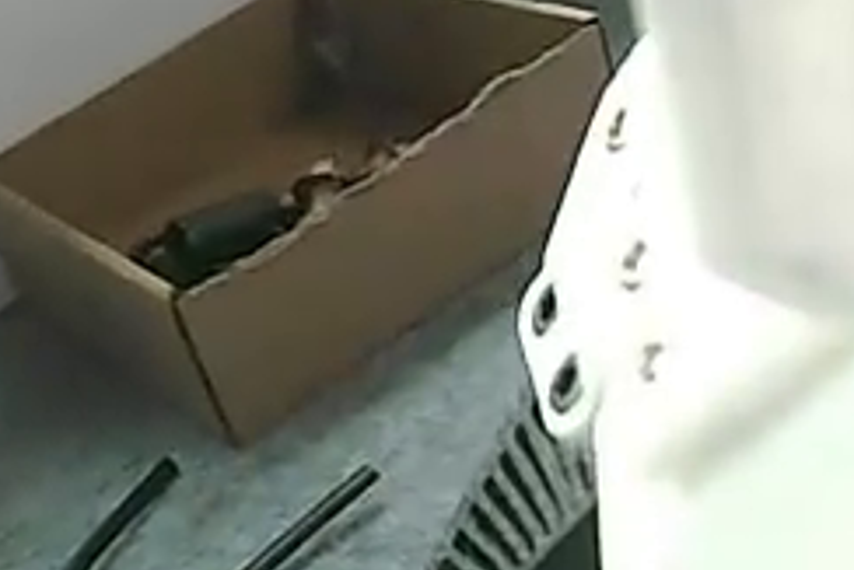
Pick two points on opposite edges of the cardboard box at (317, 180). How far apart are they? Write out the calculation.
Physical size ≈ 17.8 cm
Edges: (71, 330), (588, 16)
Apparent size = sqrt((588 - 71)^2 + (330 - 16)^2) = 605 px
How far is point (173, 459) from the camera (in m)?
0.42
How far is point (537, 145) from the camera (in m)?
0.44
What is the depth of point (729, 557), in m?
0.11
